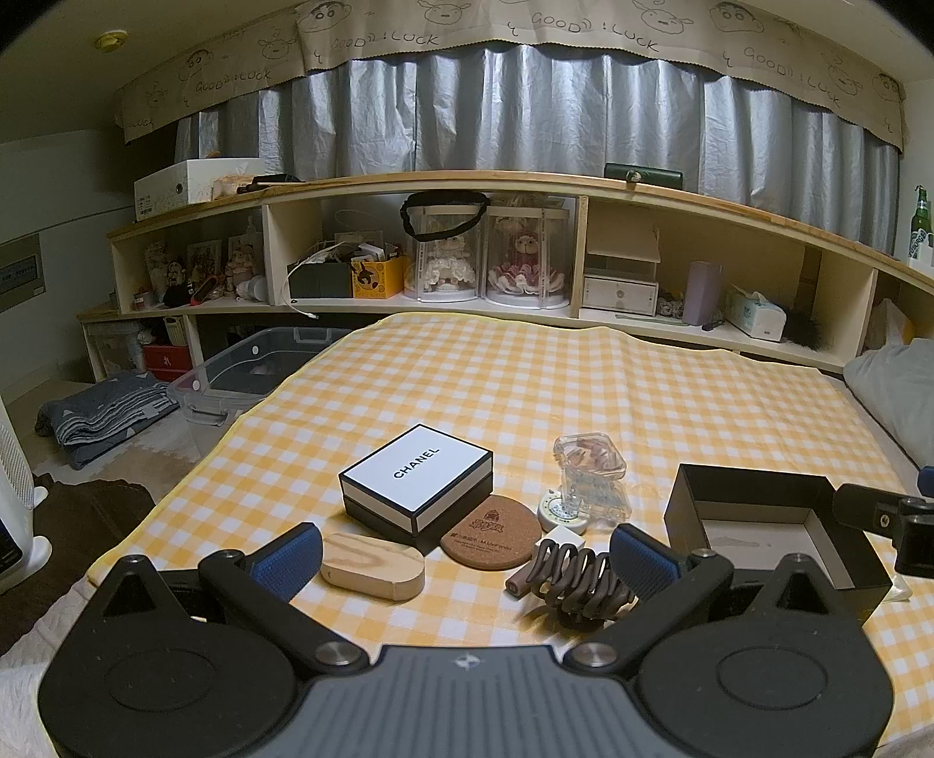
Q: Numbering the items starting from the image's right edge, which gets number 1, the brown spiral clip or the wooden oval block @ (374, 567)?
A: the brown spiral clip
Q: Which direction, left or right as seen in the image, should the wooden oval block @ (374, 567) be nudged to get it farther from the brown spiral clip?
A: left
